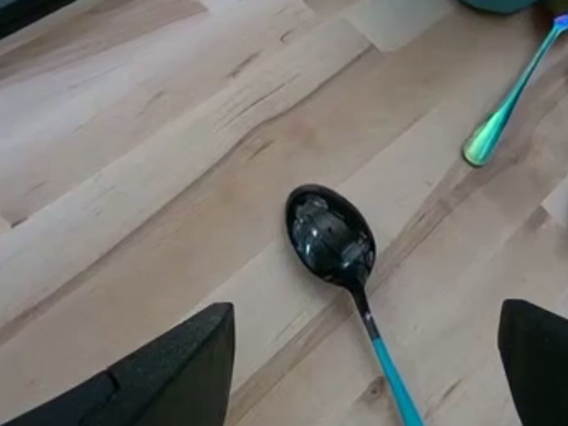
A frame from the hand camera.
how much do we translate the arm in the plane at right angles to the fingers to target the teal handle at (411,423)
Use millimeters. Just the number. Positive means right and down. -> [34, 121]
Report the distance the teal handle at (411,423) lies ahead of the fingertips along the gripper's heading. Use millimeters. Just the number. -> 114
